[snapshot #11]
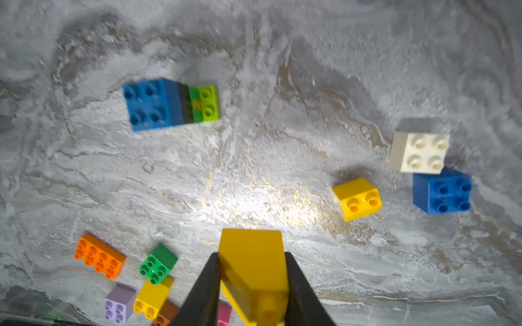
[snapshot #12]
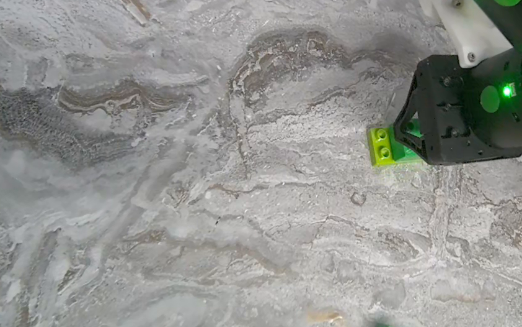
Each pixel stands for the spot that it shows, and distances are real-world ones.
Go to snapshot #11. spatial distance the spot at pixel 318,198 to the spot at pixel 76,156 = 29cm
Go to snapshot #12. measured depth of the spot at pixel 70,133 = 32cm
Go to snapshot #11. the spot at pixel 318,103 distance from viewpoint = 18cm
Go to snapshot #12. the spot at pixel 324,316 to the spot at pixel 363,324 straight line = 3cm
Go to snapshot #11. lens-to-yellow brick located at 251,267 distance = 8cm
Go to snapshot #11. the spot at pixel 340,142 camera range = 18cm
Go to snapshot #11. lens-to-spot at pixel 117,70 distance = 19cm
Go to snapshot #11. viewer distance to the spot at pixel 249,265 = 8cm
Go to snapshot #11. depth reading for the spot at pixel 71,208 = 24cm
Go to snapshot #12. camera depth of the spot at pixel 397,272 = 34cm
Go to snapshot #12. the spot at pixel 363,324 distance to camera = 33cm
